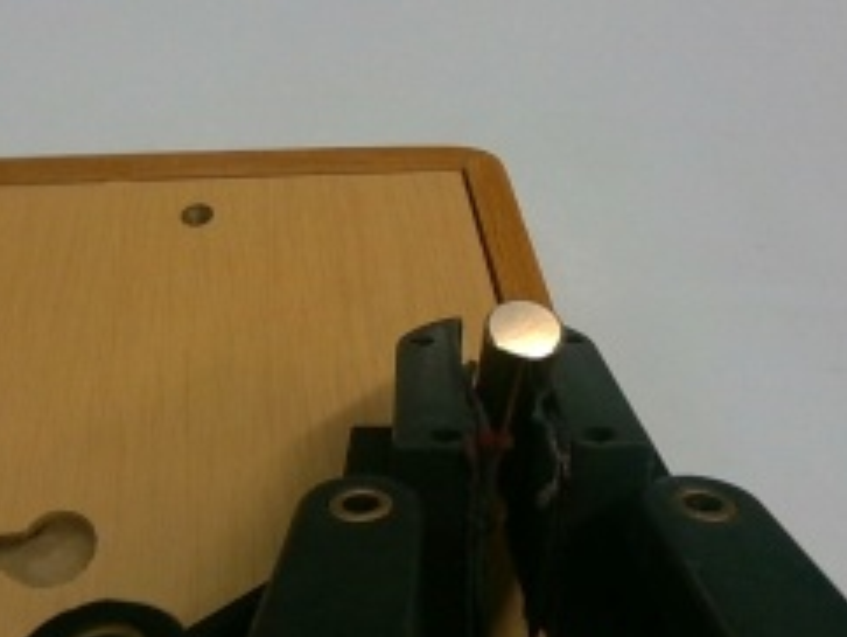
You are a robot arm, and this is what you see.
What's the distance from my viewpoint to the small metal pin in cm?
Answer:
7.9
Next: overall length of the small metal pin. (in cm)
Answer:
1.2
